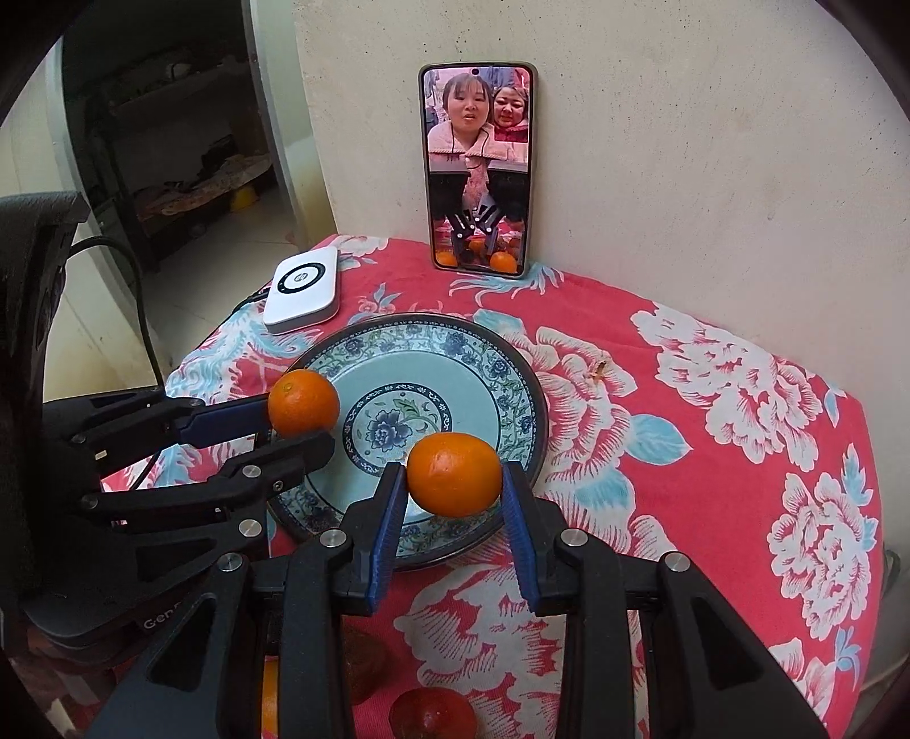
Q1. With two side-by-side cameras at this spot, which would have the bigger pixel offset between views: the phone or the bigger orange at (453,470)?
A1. The bigger orange.

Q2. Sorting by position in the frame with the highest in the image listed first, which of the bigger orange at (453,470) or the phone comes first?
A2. The phone.

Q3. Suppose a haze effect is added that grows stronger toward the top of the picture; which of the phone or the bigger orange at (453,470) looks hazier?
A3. The phone.

